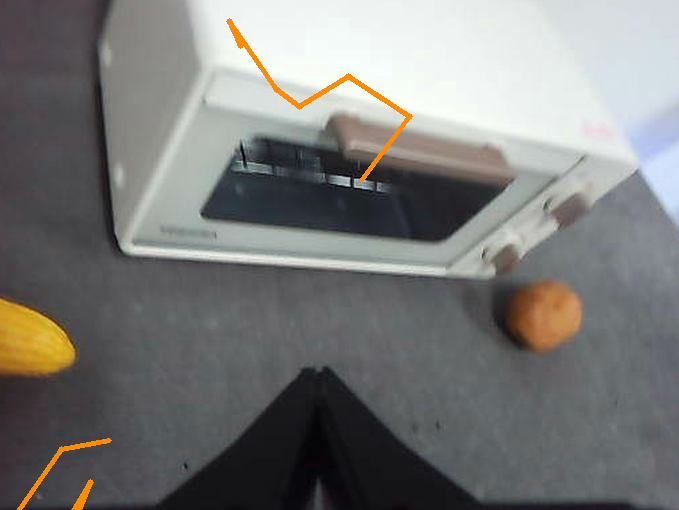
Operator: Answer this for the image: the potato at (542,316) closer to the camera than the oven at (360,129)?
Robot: nope
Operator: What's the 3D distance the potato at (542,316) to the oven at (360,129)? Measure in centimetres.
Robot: 31.8 centimetres
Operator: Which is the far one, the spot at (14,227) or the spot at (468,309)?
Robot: the spot at (468,309)
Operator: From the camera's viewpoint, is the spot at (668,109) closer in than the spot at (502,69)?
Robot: nope
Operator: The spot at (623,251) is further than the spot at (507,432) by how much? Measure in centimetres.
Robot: 29.8 centimetres
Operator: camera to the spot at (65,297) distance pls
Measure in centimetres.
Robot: 40.5 centimetres
